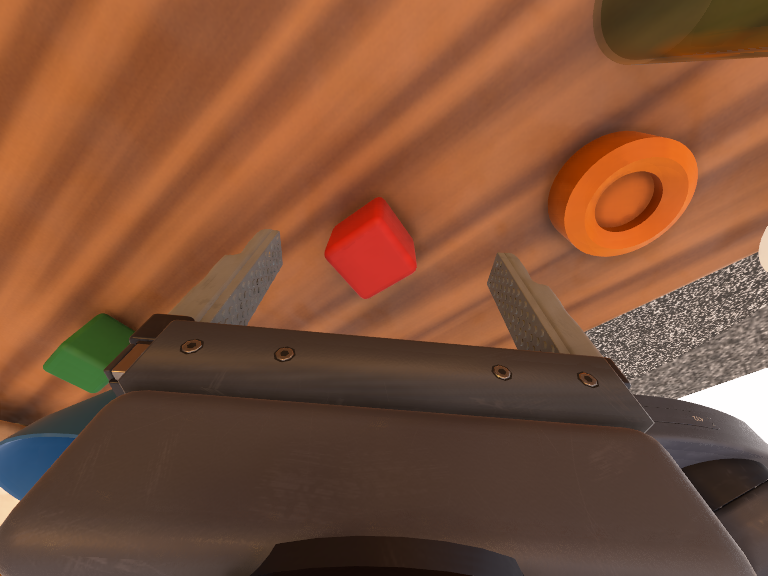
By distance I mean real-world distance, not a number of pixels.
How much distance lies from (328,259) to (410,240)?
0.058m

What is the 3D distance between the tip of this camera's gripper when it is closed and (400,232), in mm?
36

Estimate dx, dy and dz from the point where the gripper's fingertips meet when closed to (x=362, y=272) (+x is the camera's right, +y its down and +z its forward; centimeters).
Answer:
(-1.5, 0.6, 2.5)

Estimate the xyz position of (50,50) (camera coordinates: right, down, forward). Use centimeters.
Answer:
(-17.7, -12.6, 16.5)

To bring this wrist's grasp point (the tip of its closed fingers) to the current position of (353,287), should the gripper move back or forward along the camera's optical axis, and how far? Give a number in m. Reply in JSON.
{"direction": "forward", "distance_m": 0.032}

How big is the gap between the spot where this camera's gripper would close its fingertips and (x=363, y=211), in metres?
0.047

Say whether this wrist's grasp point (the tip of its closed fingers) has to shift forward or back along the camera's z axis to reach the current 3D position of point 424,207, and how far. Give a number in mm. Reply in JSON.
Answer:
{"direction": "forward", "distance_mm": 46}

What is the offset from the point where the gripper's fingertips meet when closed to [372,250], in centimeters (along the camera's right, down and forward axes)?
(-0.9, -0.6, 1.6)

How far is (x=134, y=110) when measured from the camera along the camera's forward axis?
0.180 metres

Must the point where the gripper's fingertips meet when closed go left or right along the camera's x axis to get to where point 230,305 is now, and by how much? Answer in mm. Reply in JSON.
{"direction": "left", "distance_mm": 56}

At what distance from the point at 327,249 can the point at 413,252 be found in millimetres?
54

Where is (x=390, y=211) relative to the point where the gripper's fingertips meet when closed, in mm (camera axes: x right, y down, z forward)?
(2, -33, 35)

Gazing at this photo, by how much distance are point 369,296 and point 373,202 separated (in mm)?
59

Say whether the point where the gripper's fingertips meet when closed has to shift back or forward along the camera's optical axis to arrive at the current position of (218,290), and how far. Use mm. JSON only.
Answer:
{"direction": "back", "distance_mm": 55}

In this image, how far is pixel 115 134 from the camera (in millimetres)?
187

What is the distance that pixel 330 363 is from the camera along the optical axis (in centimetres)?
7.0

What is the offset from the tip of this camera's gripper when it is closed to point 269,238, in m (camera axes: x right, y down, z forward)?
(-0.056, -0.008, -0.017)

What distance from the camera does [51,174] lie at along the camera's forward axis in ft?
0.660

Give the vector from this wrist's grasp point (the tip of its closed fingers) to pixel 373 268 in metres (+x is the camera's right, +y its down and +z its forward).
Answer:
(-0.008, 0.004, 0.023)

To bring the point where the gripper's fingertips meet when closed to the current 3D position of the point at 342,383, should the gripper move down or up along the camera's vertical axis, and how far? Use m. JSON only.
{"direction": "down", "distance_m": 0.036}
